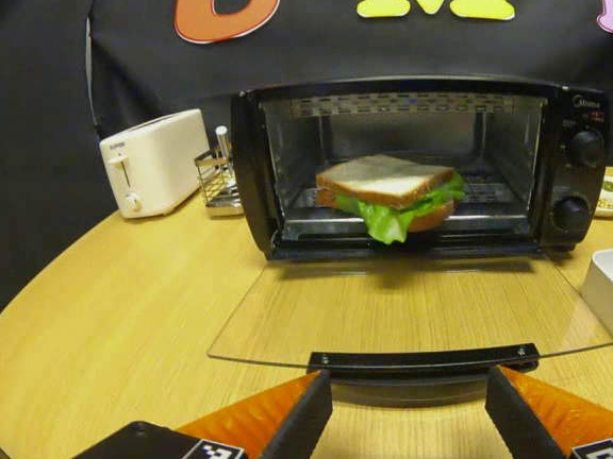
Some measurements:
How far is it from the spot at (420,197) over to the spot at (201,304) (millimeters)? 228 mm
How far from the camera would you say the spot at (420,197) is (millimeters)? 266 mm
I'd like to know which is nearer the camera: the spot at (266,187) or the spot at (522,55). the spot at (266,187)
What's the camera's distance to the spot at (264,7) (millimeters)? 568 mm
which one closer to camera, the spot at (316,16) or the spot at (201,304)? the spot at (201,304)
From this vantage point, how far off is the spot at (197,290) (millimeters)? 328 mm
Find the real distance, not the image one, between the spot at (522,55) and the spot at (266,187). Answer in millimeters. 590 mm
